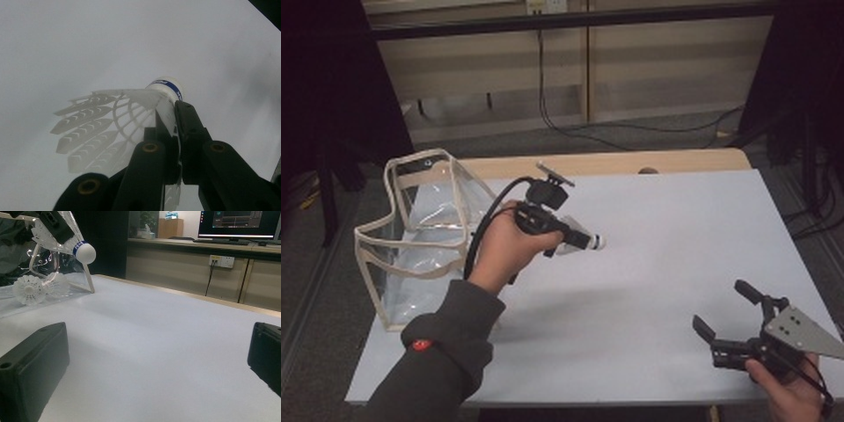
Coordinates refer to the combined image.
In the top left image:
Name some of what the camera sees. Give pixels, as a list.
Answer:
- white shuttlecock (113, 115)

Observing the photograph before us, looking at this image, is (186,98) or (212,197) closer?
(212,197)

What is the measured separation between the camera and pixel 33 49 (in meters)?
0.247

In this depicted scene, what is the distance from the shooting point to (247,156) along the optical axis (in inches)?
11.02

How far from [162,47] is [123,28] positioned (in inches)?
2.63

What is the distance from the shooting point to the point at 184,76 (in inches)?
11.63

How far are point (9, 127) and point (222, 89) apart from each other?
11.71 inches

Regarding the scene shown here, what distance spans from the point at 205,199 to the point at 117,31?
0.268 metres

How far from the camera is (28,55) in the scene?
24.3 cm

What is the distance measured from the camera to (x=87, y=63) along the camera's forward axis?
0.260 metres

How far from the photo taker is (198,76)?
0.992 feet

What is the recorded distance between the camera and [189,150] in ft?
0.249

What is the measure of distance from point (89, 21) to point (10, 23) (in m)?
0.097

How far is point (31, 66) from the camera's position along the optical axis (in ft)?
0.787

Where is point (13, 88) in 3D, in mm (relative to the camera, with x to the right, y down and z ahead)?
(-144, -20, 227)

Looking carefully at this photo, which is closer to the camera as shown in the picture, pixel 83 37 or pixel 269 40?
pixel 83 37

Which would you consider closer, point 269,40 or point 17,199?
point 17,199

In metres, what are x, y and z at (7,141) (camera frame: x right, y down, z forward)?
(-0.140, 0.038, 0.211)
